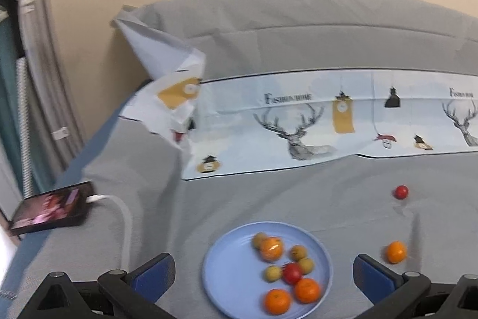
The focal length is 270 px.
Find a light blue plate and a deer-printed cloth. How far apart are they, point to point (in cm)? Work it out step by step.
Light blue plate: at (229, 279), depth: about 40.5 cm
Deer-printed cloth: at (347, 128), depth: about 74.3 cm
Difference across the image: about 42.4 cm
Depth difference = 74.3 - 40.5 = 33.8 cm
Total distance = sqrt(difference across the image^2 + depth difference^2) = sqrt(42.4^2 + 33.8^2) = 54.2 cm
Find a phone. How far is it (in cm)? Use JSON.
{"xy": [51, 208], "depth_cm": 28.8}
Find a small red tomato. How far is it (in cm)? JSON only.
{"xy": [400, 191], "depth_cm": 53.4}
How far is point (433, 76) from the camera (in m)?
0.681
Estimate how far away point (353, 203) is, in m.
0.537
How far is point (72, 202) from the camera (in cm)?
29.4
